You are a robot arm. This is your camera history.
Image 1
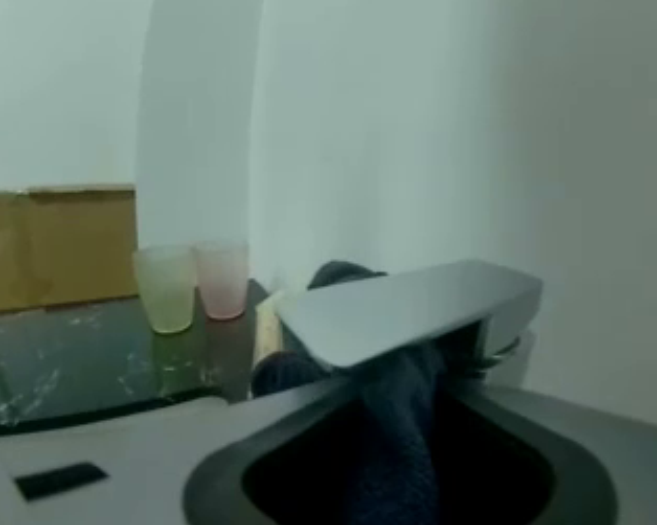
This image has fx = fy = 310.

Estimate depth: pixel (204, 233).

Approximately 58.9 cm.

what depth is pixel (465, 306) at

Roughly 10.5 cm.

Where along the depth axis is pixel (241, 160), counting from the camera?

That's 57.9 cm.

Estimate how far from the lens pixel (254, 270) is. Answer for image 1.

61.8 cm.

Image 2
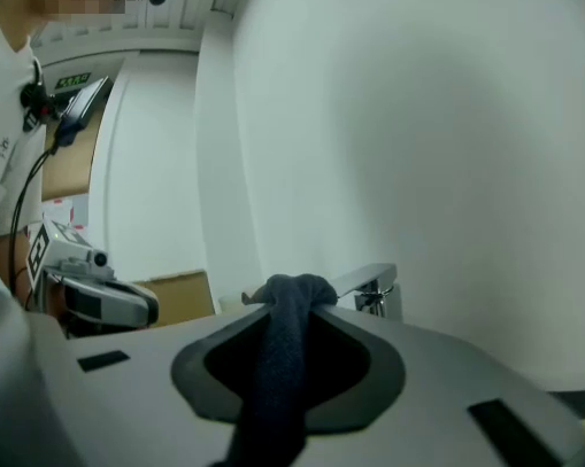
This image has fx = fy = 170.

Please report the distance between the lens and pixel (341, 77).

Its depth is about 23.5 cm.

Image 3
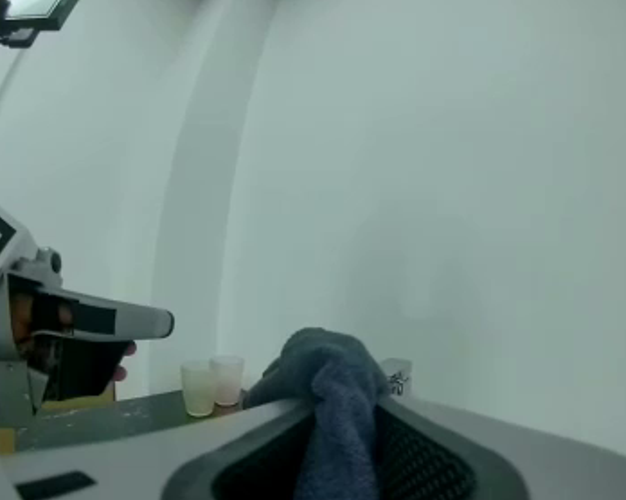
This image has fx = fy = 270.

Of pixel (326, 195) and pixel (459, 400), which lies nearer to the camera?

The closer one is pixel (459, 400).

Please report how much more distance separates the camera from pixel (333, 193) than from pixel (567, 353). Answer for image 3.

Approximately 31.3 cm.

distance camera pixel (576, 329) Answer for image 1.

The depth is 13.8 cm.

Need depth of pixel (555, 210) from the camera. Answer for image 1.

Around 13.9 cm.

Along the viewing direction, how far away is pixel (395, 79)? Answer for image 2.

Its depth is about 16.5 cm.

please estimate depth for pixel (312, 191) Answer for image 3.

About 63.6 cm.

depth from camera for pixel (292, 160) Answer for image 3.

Looks like 69.4 cm.

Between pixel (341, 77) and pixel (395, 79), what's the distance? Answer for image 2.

~11.3 cm

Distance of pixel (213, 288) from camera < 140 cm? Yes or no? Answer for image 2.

Yes

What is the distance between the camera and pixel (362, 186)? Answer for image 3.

It's roughly 56.0 cm from the lens.

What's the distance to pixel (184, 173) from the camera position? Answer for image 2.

Looks like 86.9 cm.

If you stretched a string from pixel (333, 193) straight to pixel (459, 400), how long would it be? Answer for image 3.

Somewhere around 48.2 cm.

